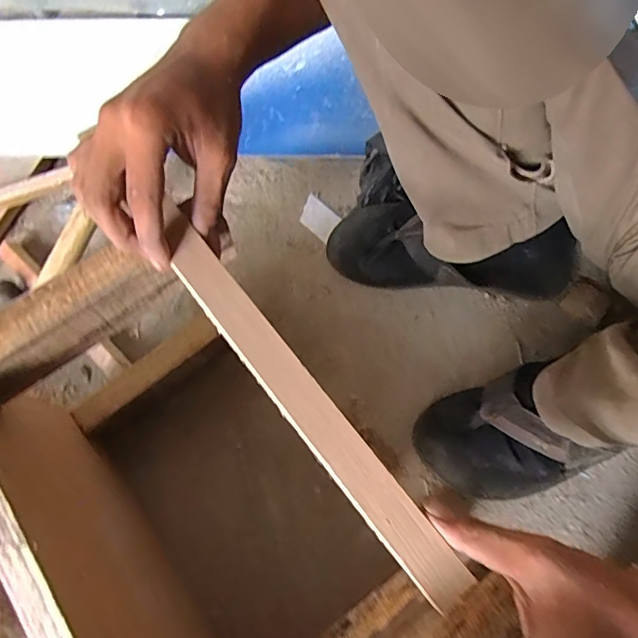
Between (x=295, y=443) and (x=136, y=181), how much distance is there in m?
0.319

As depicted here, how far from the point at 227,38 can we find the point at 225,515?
39.7 centimetres

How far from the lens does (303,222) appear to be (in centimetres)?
58.9

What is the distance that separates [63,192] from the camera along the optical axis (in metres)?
0.585

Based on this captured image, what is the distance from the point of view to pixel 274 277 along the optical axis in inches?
22.32

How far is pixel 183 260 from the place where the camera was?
302mm

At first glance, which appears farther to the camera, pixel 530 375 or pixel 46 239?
pixel 46 239

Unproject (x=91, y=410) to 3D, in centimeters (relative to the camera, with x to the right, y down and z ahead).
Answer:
(-21.4, 8.6, 44.6)

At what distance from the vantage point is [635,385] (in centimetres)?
26.6

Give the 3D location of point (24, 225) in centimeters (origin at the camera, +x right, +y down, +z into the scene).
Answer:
(-36.1, -11.5, 58.3)

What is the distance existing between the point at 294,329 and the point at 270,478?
0.531 feet

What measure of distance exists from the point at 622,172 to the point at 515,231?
0.339 ft

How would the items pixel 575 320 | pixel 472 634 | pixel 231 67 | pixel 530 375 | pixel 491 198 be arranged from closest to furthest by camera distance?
pixel 472 634 → pixel 231 67 → pixel 491 198 → pixel 530 375 → pixel 575 320

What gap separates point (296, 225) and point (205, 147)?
1.001 ft

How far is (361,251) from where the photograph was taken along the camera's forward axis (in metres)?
0.545

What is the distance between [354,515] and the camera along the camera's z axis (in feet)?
1.541

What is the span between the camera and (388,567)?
0.447 metres

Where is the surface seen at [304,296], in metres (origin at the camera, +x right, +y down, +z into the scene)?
(-0.017, -0.027, 0.555)

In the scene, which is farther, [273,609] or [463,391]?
[463,391]

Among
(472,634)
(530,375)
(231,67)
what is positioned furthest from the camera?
(530,375)

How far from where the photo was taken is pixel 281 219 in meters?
0.601

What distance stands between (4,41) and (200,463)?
2.054 ft

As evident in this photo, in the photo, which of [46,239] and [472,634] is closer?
[472,634]
